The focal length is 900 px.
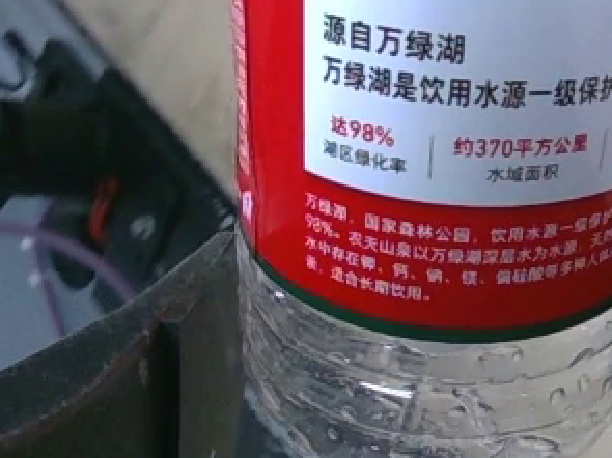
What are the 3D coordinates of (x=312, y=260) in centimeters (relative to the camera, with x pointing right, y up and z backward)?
(0.1, -0.3, -10.6)

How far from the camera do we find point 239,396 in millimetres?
137

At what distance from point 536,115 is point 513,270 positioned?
0.019m

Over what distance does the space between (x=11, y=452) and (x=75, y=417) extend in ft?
0.036

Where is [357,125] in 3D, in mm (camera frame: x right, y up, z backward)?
(6, 11, -94)

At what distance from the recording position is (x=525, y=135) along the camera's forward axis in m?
0.090

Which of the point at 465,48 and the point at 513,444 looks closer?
the point at 465,48

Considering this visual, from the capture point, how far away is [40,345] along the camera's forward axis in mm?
688

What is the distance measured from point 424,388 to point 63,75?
58.4 centimetres

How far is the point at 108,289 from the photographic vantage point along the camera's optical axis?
0.617 metres

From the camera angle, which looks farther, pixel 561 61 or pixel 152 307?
pixel 152 307

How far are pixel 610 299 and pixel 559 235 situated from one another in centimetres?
1.7

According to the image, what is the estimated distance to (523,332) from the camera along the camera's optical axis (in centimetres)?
10.4

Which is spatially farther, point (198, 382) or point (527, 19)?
point (198, 382)

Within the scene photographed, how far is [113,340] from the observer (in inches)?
4.06

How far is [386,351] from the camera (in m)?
0.108

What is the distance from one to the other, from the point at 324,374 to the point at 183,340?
18 mm

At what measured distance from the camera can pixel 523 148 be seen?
91mm

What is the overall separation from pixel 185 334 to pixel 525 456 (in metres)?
0.047

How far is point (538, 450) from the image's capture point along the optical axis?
11.7 cm

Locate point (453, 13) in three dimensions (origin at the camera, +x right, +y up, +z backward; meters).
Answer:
(0.014, 0.021, -0.084)
